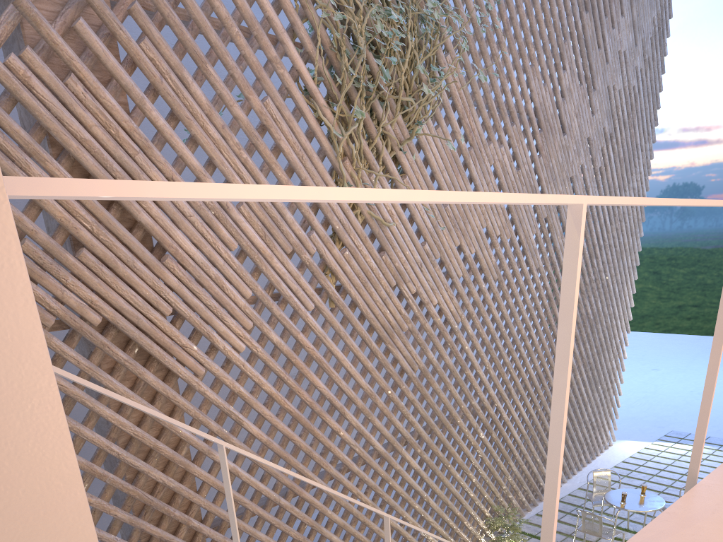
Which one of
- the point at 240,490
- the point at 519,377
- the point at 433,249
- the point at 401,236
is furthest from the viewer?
the point at 519,377

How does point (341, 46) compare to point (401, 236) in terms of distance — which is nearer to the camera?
point (341, 46)

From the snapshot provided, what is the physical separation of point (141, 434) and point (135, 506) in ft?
0.87

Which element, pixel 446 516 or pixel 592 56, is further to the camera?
pixel 592 56

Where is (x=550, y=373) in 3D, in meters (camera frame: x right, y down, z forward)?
(1.35, 0.69, 4.21)

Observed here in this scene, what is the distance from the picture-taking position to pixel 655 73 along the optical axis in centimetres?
516

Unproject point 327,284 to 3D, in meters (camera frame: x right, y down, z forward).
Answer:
(-0.13, 0.05, 2.34)

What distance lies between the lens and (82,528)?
21 centimetres

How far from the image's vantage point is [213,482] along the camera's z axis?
6.14 feet

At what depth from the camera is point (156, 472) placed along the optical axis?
1.72 metres

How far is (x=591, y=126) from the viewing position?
427 cm

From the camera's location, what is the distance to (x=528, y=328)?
12.4 ft

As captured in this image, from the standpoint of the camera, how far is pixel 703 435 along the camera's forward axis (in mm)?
1075

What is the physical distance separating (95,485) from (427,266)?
6.94 feet

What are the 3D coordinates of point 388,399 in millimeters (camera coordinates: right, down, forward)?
(127, 571, 2739)

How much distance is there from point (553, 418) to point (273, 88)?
5.64 ft

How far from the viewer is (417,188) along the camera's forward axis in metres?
2.80

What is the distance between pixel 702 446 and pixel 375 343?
63.4 inches

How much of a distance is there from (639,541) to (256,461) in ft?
4.82

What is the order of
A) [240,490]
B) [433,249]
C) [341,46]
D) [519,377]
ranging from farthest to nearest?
1. [519,377]
2. [433,249]
3. [341,46]
4. [240,490]

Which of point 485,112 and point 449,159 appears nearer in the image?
point 449,159

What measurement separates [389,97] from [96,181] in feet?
7.85

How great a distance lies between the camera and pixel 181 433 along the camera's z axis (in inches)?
70.8
